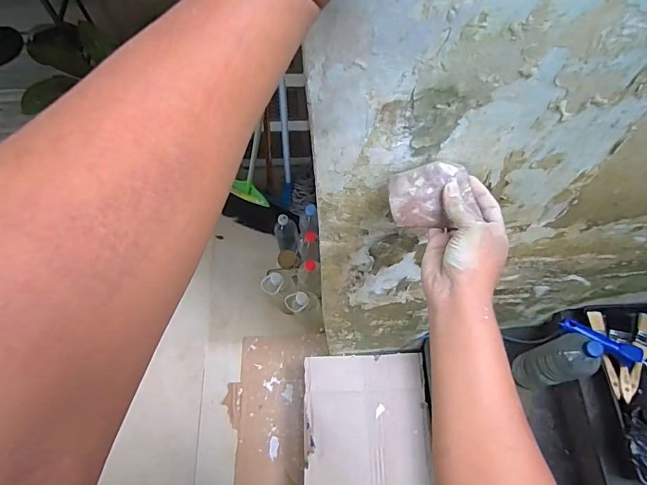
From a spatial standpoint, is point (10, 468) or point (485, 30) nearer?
point (10, 468)

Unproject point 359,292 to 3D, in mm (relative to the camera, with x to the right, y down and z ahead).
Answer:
(69, 95, 801)

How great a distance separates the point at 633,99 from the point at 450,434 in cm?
34.2

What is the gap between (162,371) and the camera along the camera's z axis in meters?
1.416

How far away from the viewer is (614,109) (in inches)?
15.22

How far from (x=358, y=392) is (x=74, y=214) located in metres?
1.170

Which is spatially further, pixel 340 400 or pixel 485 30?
pixel 340 400

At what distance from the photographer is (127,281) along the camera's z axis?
0.473 ft

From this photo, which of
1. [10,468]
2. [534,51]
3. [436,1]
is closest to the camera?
[10,468]

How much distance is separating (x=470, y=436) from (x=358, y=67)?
0.316 m

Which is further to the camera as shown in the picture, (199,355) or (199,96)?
(199,355)

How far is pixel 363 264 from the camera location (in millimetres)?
686

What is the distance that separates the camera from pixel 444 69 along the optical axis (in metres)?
0.340

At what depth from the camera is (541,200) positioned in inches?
21.04

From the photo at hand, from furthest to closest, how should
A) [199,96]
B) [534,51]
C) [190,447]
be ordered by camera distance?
[190,447], [534,51], [199,96]

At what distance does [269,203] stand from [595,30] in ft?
4.371

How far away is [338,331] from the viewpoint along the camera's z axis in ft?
3.394

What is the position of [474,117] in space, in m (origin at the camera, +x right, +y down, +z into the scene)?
(0.142, -0.117, 0.393)

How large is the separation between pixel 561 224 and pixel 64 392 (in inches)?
24.58

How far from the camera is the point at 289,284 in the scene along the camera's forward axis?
138.5 cm

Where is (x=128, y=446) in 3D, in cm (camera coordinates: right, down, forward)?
(-58.6, 61.4, 130.0)

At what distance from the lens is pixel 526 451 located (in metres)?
0.342

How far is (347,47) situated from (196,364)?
1.321 m
